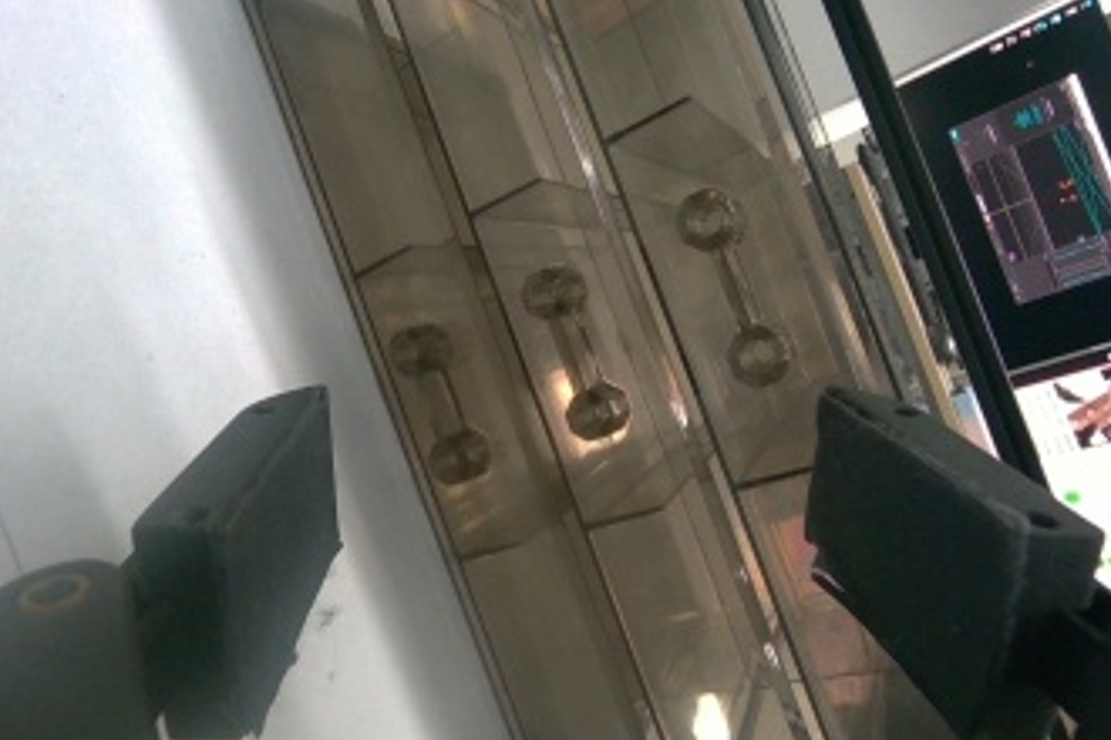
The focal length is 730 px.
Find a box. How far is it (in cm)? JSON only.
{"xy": [577, 348], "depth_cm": 14.8}
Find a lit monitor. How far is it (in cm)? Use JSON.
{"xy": [1075, 176], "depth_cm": 130.5}
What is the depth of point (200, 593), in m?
0.066
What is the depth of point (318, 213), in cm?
17.2
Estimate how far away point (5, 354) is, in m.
0.107
